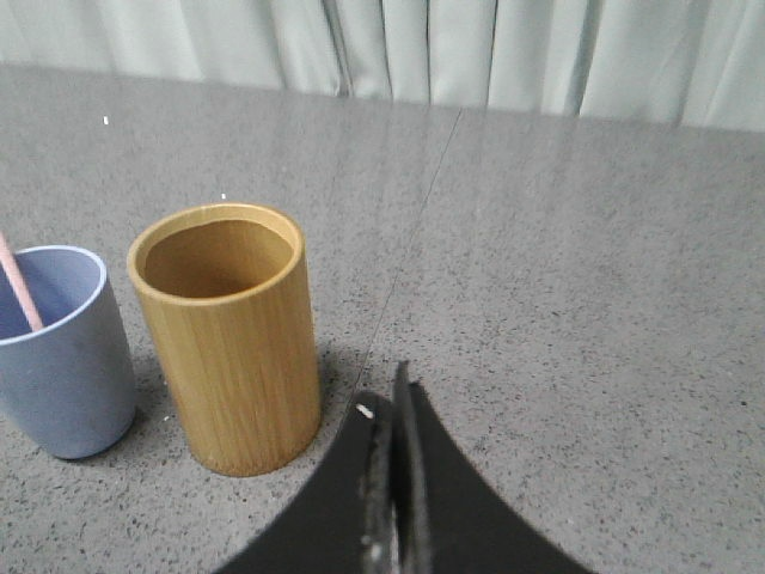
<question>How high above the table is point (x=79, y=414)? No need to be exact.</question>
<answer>43 mm</answer>
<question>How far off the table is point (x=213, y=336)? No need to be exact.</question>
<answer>110 mm</answer>
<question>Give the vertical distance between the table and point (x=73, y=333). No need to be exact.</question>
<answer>96 mm</answer>
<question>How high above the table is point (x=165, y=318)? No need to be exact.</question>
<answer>118 mm</answer>
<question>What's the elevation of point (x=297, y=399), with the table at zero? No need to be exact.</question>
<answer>46 mm</answer>
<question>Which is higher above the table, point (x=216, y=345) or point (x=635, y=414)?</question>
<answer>point (x=216, y=345)</answer>
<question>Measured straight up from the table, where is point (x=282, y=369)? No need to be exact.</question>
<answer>75 mm</answer>
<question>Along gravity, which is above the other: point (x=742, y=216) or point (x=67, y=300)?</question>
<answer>point (x=67, y=300)</answer>
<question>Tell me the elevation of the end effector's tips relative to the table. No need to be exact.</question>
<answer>195 mm</answer>
